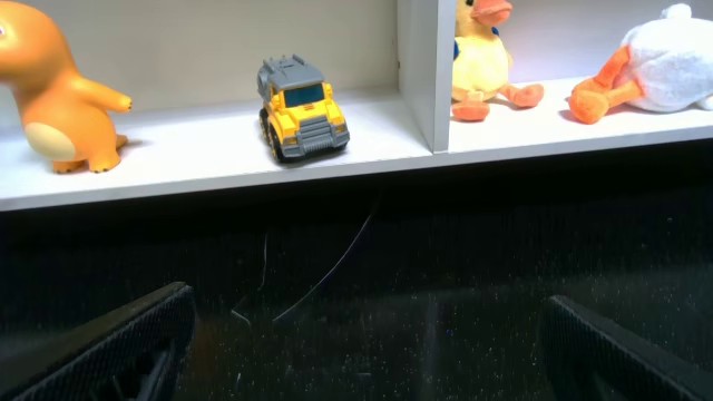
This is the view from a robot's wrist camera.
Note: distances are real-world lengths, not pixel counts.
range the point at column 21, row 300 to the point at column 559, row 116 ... 20.6in
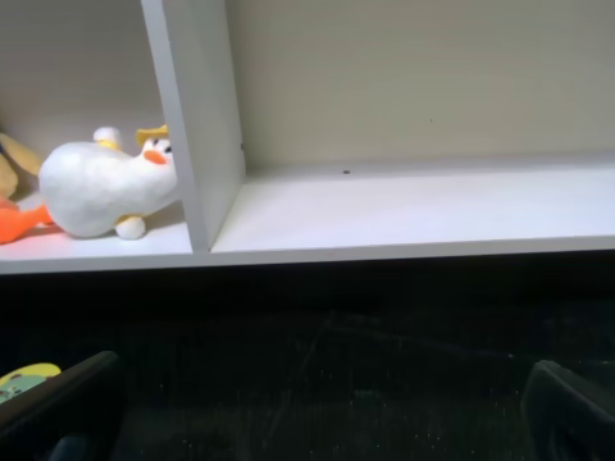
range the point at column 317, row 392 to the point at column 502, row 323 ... 6.7in
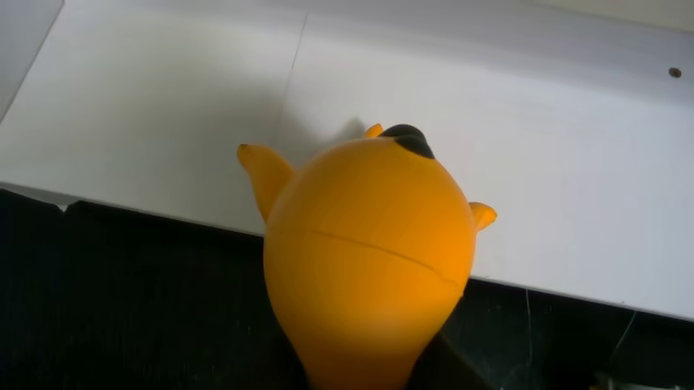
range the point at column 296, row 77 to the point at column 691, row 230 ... 9.8in
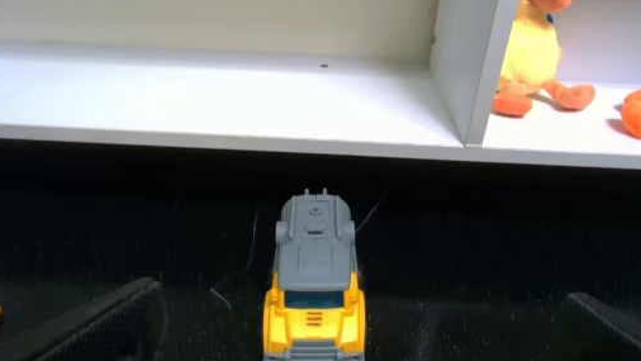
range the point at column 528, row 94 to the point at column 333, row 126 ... 7.6in
